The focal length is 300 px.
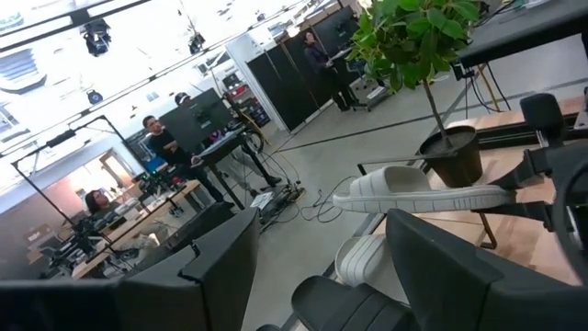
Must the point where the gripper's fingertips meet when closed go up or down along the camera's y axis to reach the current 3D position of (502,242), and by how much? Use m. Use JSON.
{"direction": "down", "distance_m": 0.101}

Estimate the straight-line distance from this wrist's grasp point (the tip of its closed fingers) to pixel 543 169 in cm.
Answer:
28.0

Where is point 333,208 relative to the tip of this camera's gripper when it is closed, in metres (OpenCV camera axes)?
(0.332, 0.346, 2.628)

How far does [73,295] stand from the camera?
0.035 m

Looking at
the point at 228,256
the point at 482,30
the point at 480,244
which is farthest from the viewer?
the point at 482,30

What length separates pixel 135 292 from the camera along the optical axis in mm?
38

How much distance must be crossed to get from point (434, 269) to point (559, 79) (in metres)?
3.087

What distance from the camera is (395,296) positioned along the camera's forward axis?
0.416m

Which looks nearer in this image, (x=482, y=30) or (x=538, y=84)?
(x=482, y=30)

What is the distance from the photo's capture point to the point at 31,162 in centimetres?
283.9

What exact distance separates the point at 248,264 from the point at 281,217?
3.164m

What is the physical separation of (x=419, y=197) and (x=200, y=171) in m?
3.071

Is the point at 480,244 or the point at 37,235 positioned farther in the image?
the point at 37,235

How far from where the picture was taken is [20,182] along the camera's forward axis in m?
2.776

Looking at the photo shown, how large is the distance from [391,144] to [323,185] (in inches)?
33.08

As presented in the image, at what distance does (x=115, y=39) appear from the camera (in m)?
3.718

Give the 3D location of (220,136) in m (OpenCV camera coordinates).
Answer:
(-0.801, -0.338, 3.158)

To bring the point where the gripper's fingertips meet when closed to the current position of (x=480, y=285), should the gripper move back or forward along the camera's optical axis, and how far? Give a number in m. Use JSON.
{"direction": "back", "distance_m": 0.050}

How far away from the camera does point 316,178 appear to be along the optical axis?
11.649ft

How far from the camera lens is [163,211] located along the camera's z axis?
2.668 metres

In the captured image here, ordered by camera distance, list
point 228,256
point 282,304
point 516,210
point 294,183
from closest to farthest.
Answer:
point 228,256
point 516,210
point 282,304
point 294,183

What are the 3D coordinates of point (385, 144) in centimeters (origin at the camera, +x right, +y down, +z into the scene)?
(96.5, -25.6, 323.6)

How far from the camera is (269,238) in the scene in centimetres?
294.4

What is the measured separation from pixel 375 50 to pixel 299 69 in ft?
15.599

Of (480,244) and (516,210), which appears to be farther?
(480,244)

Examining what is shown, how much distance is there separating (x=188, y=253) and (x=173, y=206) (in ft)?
9.502

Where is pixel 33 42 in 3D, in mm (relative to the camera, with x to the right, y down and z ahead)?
(-1865, -890, 2092)
